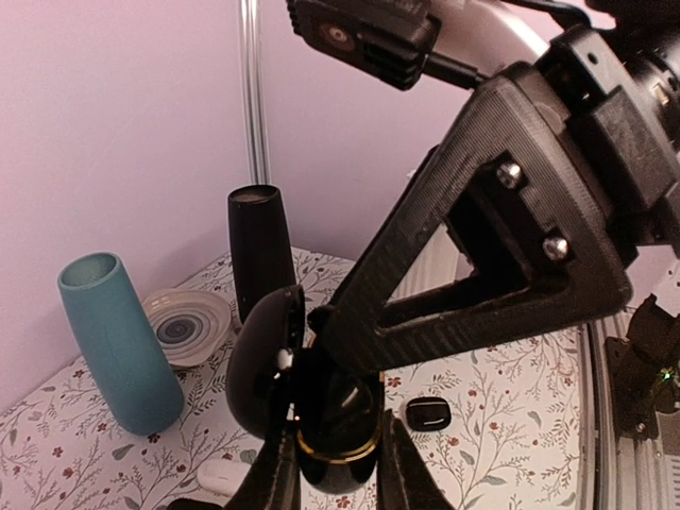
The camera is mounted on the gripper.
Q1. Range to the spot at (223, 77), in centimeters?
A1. 65.0 centimeters

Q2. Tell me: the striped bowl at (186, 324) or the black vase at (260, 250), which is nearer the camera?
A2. The black vase

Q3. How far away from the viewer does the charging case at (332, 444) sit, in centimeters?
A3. 7.6 centimeters

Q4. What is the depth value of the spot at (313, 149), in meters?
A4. 0.730 meters

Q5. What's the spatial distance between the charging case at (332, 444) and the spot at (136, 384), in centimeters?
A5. 34.3 centimeters

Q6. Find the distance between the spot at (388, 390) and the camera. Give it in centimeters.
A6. 43.7 centimeters

